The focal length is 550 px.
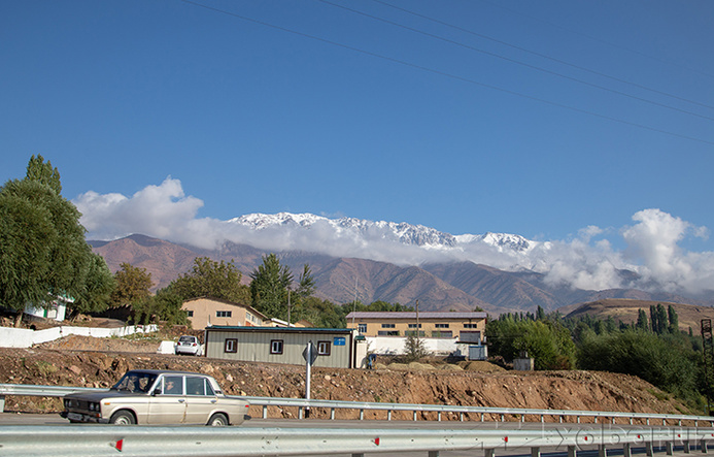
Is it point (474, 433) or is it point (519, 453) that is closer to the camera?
point (474, 433)

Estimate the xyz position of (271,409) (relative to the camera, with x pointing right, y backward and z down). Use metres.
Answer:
(-4.15, -26.74, 8.74)

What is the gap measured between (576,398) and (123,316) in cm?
5839

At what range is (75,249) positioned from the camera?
148ft

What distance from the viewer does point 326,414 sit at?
94.4 feet

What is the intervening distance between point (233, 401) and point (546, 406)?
34.3 m

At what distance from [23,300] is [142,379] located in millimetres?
32999

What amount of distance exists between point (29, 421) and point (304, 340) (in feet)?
90.9

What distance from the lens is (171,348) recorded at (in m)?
47.8

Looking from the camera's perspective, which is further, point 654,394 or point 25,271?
point 654,394

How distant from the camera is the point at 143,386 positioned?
1328 cm

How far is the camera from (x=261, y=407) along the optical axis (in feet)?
89.8

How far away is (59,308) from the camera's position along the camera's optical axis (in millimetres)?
64515

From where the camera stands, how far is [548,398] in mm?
43839

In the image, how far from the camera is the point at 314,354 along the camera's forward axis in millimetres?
24814

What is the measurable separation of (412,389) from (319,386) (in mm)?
7532

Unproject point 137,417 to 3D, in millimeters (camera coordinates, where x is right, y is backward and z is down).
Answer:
(-5019, -12597, 4313)

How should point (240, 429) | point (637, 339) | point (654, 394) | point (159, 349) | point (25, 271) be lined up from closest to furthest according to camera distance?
point (240, 429)
point (25, 271)
point (159, 349)
point (654, 394)
point (637, 339)

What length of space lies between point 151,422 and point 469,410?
16925mm

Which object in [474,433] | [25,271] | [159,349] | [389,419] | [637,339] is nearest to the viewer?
[474,433]

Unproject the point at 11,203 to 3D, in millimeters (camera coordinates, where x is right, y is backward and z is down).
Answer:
(-24541, -39137, -1755)

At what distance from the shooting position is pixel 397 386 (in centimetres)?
3616
